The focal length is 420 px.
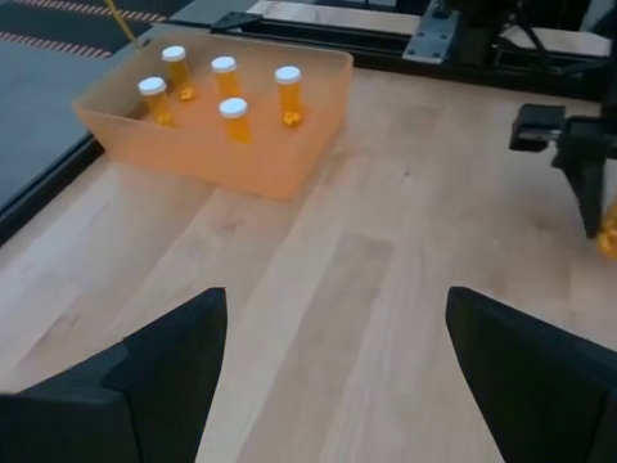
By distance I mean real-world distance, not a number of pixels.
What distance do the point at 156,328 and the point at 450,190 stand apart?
0.366 metres

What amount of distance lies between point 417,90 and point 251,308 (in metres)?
0.352

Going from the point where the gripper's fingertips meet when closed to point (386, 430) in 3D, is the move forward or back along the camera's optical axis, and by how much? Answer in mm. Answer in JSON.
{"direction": "forward", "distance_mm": 156}

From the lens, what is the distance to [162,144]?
0.408m

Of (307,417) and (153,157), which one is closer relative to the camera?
(307,417)

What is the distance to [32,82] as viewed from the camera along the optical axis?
7.536 feet

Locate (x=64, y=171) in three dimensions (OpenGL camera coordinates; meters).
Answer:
(-0.258, 0.063, -0.433)

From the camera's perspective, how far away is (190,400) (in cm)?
8.1

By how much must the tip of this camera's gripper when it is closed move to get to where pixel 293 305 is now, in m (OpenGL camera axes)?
(-0.020, -0.038, -0.220)

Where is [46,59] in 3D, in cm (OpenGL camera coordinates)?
(-157.3, 103.1, -246.0)

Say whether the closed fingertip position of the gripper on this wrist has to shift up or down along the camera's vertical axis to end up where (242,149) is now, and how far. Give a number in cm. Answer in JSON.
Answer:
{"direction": "up", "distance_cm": 9.3}

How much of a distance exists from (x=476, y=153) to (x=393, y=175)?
0.092m

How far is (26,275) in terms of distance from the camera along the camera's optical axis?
1.188ft

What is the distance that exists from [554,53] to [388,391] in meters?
0.480

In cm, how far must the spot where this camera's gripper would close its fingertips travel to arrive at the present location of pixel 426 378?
20.6

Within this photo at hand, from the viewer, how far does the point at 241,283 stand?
0.345 meters

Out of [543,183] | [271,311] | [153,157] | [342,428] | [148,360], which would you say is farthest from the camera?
[153,157]

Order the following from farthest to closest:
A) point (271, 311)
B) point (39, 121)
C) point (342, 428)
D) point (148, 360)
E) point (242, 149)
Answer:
1. point (39, 121)
2. point (242, 149)
3. point (271, 311)
4. point (342, 428)
5. point (148, 360)

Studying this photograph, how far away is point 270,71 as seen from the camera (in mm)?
501

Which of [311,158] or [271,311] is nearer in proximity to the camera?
[271,311]

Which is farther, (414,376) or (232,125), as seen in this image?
(232,125)

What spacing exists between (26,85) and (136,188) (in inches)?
96.18

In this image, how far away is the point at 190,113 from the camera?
514mm

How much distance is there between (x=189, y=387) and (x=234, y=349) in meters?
0.236

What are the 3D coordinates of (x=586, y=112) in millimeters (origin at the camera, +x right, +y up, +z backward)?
(311, 133, -468)

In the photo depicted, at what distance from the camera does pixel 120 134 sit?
42.2cm

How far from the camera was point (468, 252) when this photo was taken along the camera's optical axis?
1.159ft
